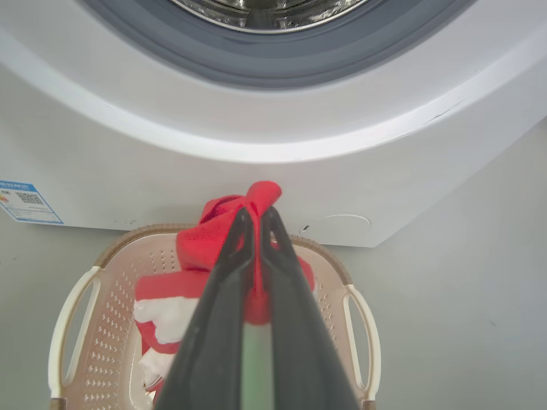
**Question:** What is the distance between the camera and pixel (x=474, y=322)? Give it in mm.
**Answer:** It's 538 mm away.

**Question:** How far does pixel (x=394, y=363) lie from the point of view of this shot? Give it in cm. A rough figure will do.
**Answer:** I'd estimate 46 cm.

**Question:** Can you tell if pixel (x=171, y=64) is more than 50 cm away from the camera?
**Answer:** No.

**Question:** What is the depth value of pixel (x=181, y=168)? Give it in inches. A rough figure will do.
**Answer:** 13 in from the camera.

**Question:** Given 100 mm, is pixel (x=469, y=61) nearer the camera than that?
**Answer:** No.

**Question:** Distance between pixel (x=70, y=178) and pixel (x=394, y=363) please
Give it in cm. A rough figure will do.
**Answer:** Estimated: 55 cm.

